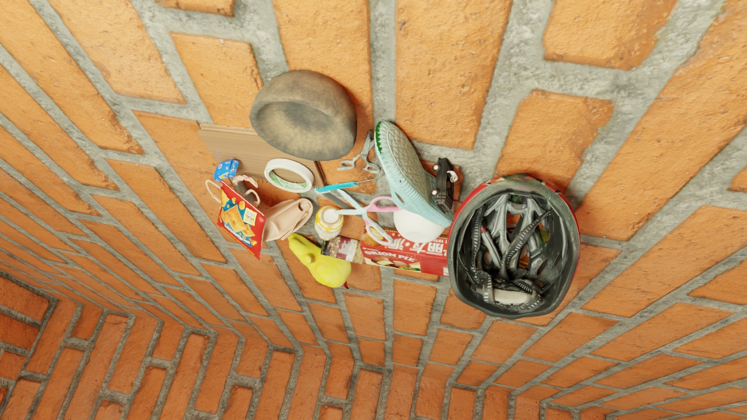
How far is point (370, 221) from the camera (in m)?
1.102
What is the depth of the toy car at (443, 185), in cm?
89.6
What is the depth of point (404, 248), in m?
1.203
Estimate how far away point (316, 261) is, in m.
1.326
